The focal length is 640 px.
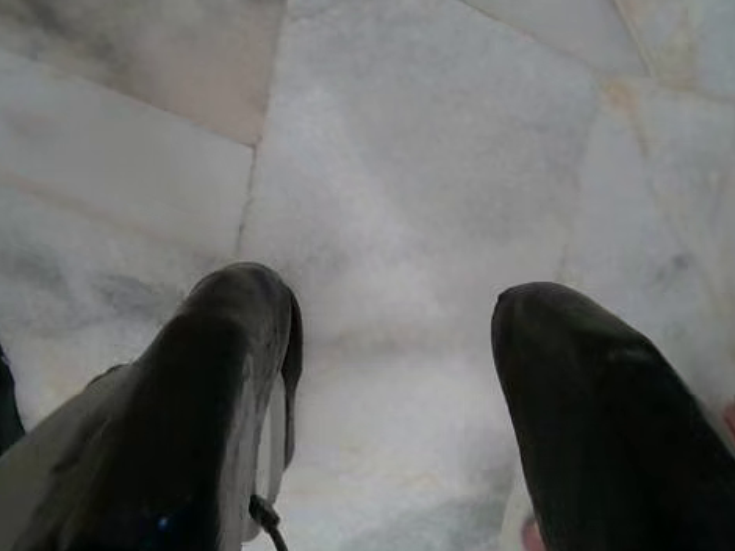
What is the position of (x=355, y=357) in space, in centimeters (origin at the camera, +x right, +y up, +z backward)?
(-1.3, -8.4, -64.1)

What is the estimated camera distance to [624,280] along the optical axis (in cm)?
65.6

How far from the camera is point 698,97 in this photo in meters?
0.65

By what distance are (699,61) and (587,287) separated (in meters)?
0.26

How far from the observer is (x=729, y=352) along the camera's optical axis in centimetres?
67.1

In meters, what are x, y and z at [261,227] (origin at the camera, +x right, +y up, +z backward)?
(-0.107, 0.049, -0.623)

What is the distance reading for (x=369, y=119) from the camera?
62.2 centimetres

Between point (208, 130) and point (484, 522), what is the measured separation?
49.5cm

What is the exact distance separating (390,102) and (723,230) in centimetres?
37.2

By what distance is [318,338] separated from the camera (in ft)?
2.09

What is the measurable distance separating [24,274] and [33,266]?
0.041ft

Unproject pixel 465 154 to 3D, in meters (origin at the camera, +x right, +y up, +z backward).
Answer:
(0.098, 0.124, -0.633)

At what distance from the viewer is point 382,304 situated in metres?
0.64

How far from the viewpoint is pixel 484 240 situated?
64.1 cm

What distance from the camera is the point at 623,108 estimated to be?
64.2 centimetres

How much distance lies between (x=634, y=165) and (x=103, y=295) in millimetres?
558

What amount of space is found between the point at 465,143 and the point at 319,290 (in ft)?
0.69

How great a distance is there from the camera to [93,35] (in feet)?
1.95
